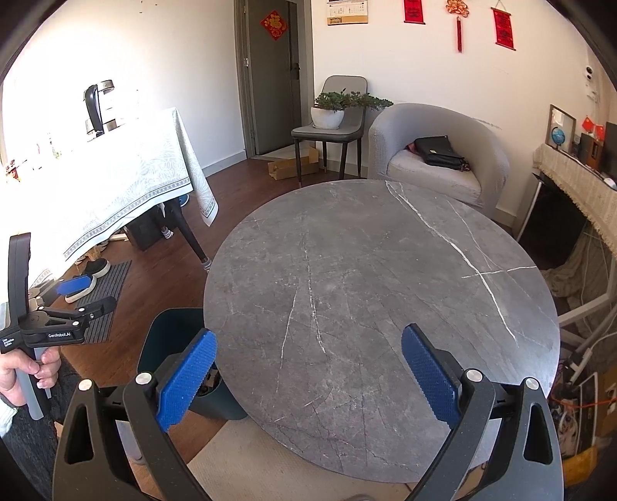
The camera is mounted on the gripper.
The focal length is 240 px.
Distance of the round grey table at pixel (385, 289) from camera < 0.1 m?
No.
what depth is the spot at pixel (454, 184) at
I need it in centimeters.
90.7 cm from the camera.
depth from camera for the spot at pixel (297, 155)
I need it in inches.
Looks like 58.8 in.
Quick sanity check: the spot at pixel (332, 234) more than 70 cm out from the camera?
No.
